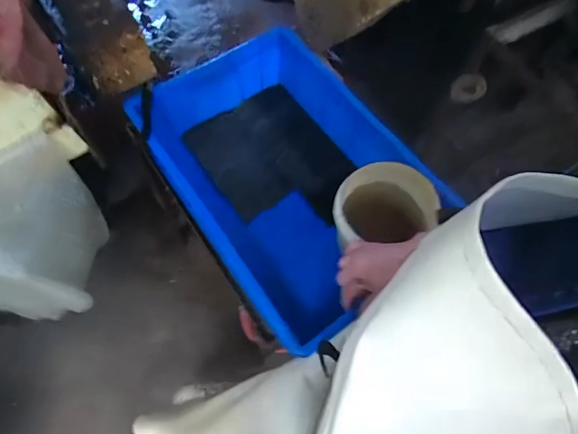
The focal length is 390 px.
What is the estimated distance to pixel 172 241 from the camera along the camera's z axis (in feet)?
4.20

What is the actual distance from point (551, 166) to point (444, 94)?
45.6 cm

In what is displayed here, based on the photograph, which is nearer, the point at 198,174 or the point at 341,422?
the point at 341,422

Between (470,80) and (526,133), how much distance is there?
1.524 feet

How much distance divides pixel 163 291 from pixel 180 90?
0.78m

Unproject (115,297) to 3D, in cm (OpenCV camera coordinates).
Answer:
(-54.8, 25.3, 122.2)

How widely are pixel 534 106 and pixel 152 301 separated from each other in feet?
5.38

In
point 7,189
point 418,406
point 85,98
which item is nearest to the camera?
point 418,406

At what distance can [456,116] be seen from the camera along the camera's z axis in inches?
62.30

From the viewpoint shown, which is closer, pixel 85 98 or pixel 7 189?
pixel 7 189

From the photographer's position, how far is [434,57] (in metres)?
1.30

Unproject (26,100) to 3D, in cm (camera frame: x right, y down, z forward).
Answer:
(-42.1, -18.6, 62.0)

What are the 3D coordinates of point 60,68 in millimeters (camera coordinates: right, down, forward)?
(-432, -280, 731)

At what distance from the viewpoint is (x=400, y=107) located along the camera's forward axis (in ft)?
5.11

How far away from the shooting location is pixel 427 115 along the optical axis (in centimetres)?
156.5

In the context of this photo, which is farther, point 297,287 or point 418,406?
point 297,287

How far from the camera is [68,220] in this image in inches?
30.00

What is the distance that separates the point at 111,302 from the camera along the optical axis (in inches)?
47.83

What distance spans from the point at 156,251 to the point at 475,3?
1.19 m

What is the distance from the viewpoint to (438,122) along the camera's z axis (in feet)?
5.24

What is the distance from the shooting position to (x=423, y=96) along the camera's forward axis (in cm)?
147.9

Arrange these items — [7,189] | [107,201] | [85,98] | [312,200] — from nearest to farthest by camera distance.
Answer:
[7,189] < [312,200] < [85,98] < [107,201]

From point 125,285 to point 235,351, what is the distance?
1.349 feet
